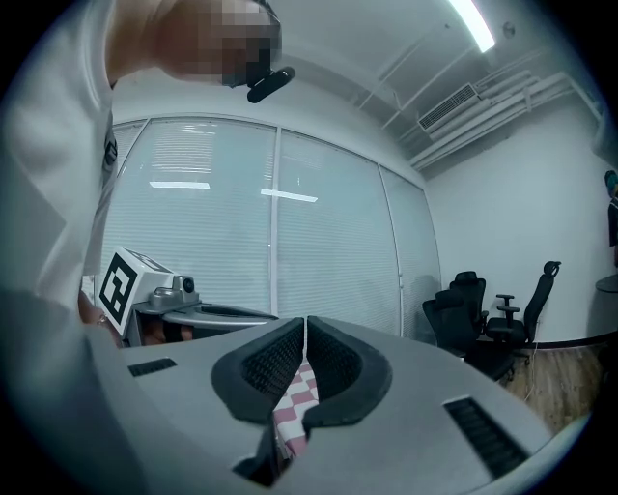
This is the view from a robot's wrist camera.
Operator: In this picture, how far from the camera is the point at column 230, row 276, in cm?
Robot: about 68.5 centimeters
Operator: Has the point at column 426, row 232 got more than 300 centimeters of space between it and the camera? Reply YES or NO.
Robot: NO
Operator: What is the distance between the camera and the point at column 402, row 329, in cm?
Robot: about 109.6 centimeters
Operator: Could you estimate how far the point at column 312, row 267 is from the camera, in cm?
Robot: about 87.7 centimeters
